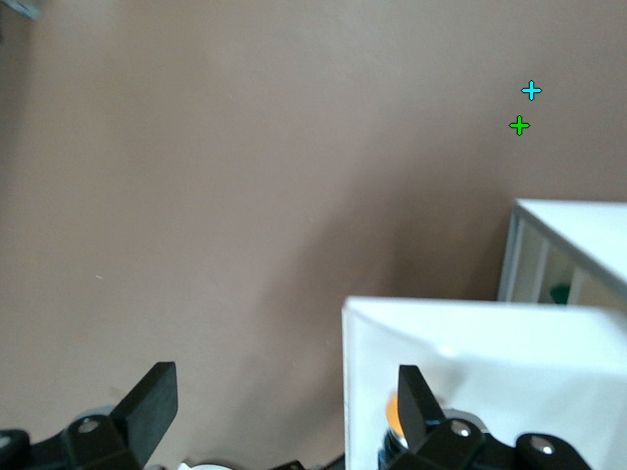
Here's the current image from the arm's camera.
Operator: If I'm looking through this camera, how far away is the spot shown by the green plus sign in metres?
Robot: 0.386 m
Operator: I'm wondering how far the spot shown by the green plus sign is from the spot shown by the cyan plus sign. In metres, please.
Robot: 0.033 m
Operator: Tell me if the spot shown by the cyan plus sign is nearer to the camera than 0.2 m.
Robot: no
